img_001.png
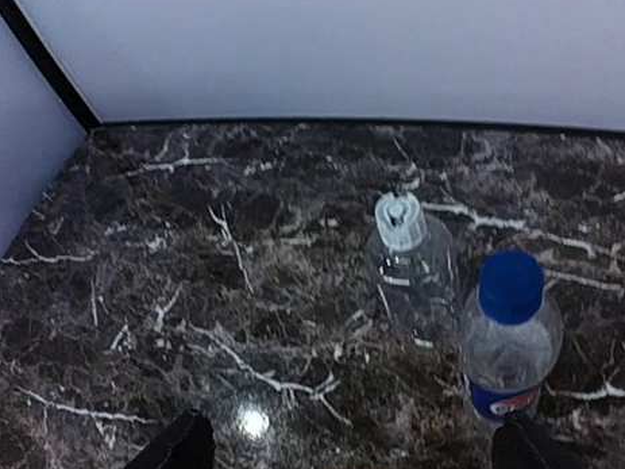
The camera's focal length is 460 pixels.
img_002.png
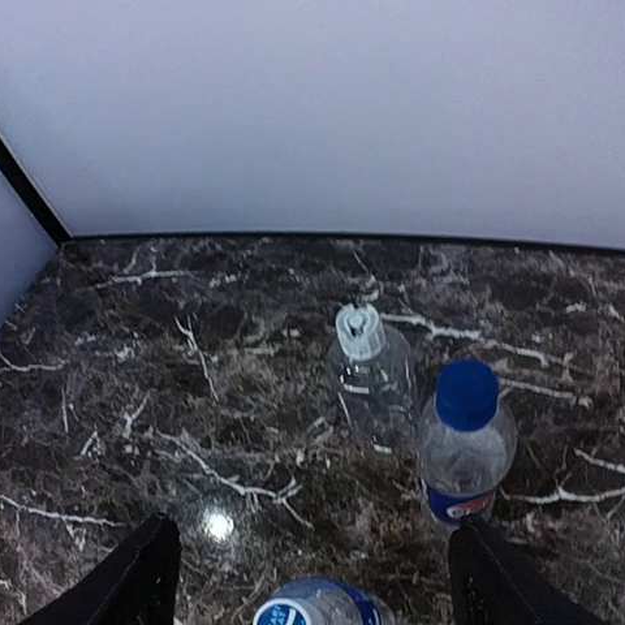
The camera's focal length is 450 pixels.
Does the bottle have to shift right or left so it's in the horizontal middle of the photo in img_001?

Left.

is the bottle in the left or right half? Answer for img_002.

Right.

